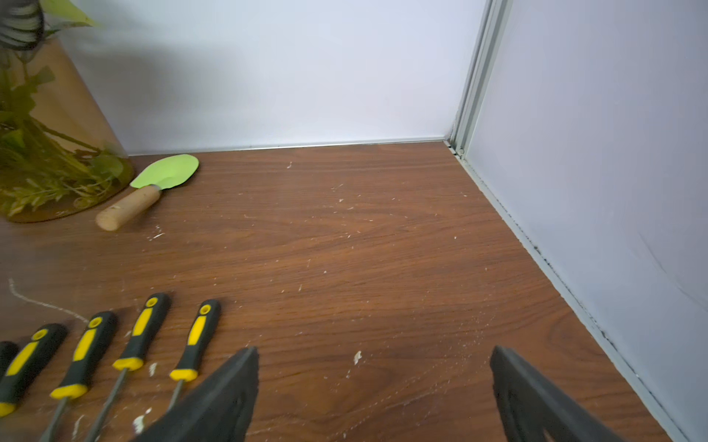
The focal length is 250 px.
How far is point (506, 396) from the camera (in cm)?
8.3
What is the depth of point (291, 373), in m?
0.212
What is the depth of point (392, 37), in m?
0.417
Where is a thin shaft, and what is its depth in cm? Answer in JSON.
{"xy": [97, 427], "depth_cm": 18.2}
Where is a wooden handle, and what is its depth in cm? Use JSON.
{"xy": [119, 214], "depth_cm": 29.3}
